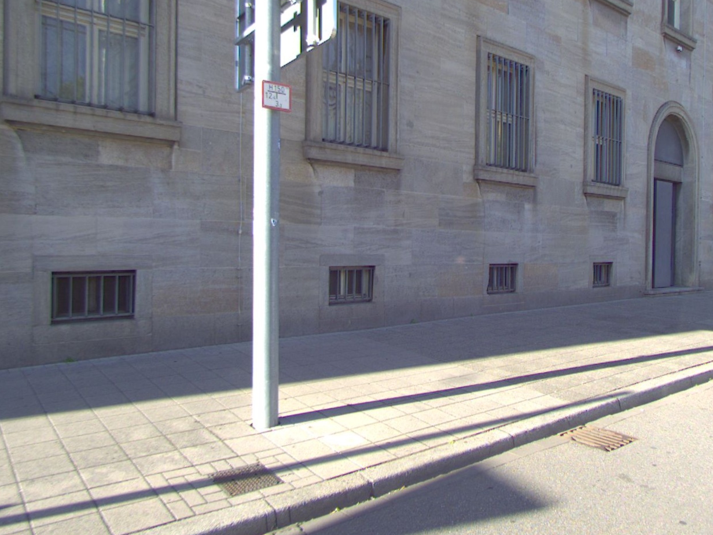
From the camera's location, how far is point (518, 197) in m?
10.4

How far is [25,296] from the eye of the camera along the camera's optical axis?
240 inches

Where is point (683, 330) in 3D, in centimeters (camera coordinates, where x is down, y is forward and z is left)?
(97, 872, -520)

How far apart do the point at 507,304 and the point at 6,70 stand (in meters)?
8.01

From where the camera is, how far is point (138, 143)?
21.7 ft

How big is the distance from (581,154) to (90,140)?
30.2ft

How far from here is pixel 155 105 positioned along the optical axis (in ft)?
21.9

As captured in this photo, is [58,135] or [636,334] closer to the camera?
[58,135]

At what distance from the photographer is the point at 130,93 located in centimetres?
688

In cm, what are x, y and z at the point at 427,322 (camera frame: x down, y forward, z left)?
(82, 886, -111)

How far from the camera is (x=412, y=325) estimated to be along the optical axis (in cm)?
861

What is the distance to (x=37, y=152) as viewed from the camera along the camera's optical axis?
6.07 m

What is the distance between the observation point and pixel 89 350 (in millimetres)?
6396

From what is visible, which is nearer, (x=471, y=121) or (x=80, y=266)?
(x=80, y=266)

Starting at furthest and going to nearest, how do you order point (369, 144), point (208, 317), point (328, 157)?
1. point (369, 144)
2. point (328, 157)
3. point (208, 317)

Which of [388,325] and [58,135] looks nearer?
[58,135]

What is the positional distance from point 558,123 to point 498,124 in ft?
4.81

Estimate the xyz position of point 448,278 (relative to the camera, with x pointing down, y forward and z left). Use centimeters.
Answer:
(18, 943, -154)

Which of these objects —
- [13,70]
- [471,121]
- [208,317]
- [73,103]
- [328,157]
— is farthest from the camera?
[471,121]

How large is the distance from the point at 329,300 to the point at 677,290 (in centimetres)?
1013

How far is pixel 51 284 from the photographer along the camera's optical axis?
6.21 meters

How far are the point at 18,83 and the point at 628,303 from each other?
35.9 ft

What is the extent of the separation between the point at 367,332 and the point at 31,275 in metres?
4.04
